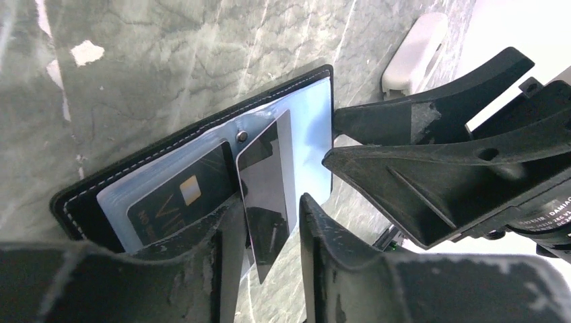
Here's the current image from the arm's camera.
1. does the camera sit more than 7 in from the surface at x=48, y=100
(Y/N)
N
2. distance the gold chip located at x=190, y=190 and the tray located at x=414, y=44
10 in
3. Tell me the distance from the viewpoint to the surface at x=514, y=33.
20 in
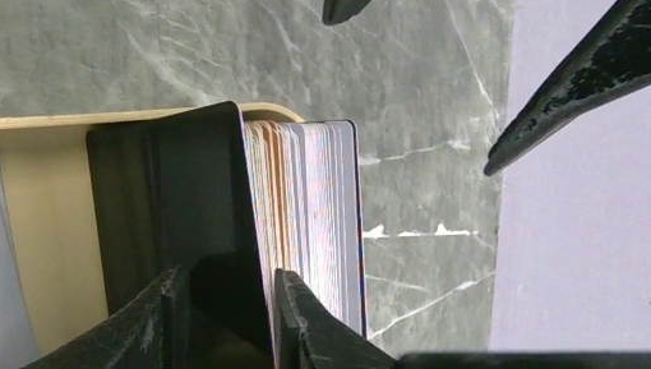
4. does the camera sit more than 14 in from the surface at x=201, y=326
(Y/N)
N
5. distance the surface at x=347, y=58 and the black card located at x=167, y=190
6 in
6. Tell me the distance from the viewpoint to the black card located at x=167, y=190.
6 in
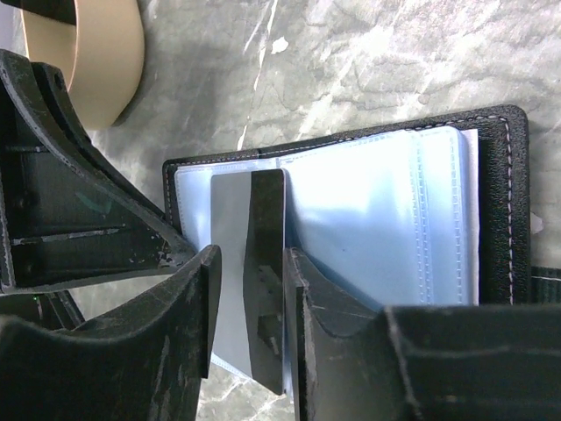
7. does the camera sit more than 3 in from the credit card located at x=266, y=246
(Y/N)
Y
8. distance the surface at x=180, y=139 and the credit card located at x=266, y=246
4 in
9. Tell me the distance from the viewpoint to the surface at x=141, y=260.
7 in
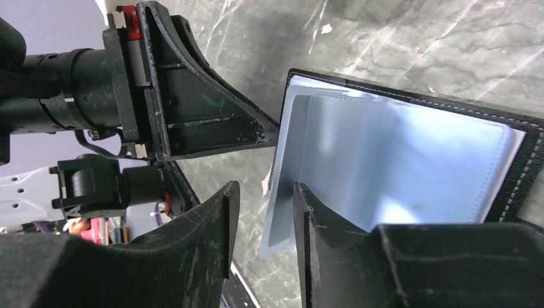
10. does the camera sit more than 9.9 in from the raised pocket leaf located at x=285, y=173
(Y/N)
N
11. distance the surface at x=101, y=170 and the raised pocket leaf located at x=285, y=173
14 in
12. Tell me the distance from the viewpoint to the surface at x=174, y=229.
3 in
